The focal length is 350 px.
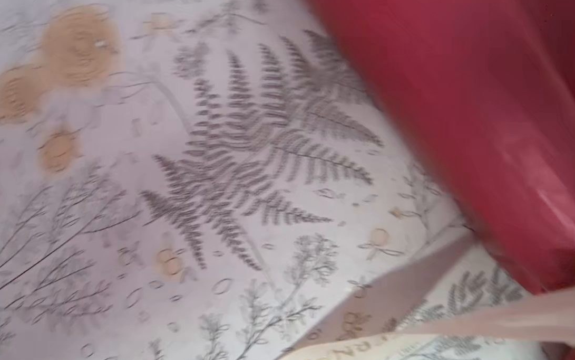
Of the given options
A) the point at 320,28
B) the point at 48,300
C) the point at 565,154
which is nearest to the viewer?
the point at 565,154

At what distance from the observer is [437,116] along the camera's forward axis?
14.7cm

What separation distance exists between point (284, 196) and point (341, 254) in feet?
0.13

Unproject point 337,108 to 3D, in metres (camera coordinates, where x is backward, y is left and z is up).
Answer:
(-0.195, -0.026, 0.036)

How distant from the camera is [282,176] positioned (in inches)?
7.36

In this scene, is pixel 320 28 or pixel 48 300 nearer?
pixel 48 300

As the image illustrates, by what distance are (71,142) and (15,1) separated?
0.281 feet

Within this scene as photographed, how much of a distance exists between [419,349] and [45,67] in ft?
0.79

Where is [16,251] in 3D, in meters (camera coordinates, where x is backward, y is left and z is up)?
(-0.170, 0.141, -0.034)

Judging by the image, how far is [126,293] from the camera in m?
0.17

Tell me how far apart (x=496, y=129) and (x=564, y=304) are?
0.07 meters

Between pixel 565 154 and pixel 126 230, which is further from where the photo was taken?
pixel 126 230

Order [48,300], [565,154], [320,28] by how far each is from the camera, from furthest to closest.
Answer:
1. [320,28]
2. [48,300]
3. [565,154]

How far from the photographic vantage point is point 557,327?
145 mm

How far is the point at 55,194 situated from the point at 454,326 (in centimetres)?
20.3

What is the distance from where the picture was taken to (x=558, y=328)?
0.477 feet

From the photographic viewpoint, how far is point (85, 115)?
0.598 ft

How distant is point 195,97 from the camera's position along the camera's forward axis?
0.619ft

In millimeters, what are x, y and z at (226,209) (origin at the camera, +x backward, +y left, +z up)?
(-182, 33, -15)

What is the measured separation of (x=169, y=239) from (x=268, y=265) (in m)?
0.05

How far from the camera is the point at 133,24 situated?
7.55 inches

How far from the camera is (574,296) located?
0.484 feet

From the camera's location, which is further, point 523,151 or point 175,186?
point 175,186
